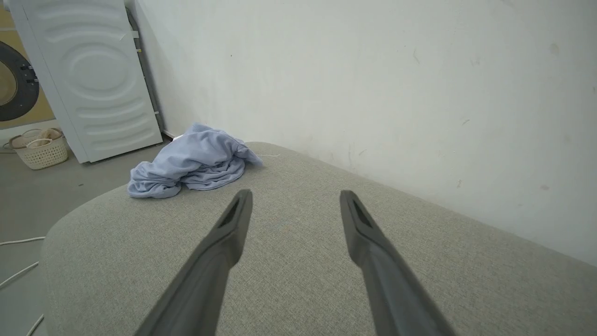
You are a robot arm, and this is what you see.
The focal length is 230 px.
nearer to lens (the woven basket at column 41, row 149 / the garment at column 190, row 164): The garment
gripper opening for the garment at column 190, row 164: 112 mm
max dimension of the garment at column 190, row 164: 216 mm
